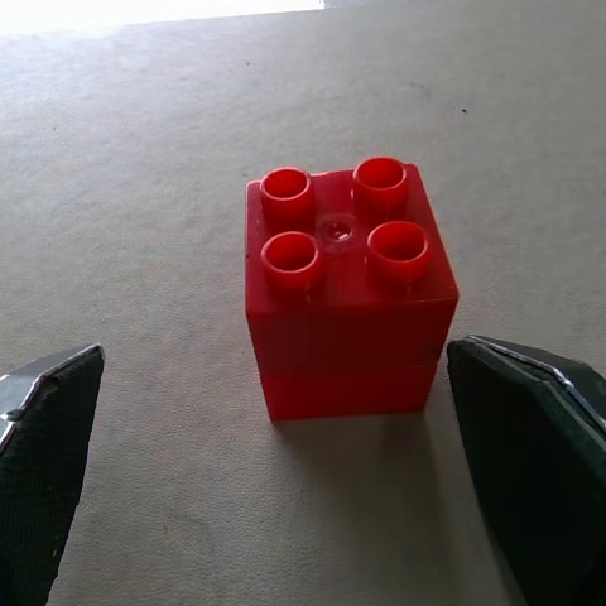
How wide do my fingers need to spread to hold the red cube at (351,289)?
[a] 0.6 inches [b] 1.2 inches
b

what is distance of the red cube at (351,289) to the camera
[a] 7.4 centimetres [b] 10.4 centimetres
a

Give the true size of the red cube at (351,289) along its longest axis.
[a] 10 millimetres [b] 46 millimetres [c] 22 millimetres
b

